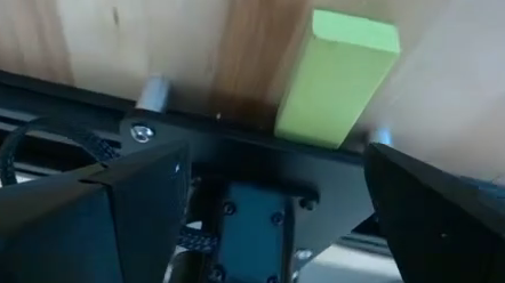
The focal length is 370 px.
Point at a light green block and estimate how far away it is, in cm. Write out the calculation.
Pixel: (349, 54)
Edge pixels: (296, 67), (373, 94)
Span in pixels = √((373 - 296)² + (94 - 67)²) = 82 px
Actual span ≈ 3.1 cm
Distance = focal length · actual span / span in pixels = 370 · 3.1 / 82 = 14.0 cm
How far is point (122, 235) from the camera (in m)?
0.065
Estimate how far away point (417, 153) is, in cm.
18.7
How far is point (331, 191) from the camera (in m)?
0.178
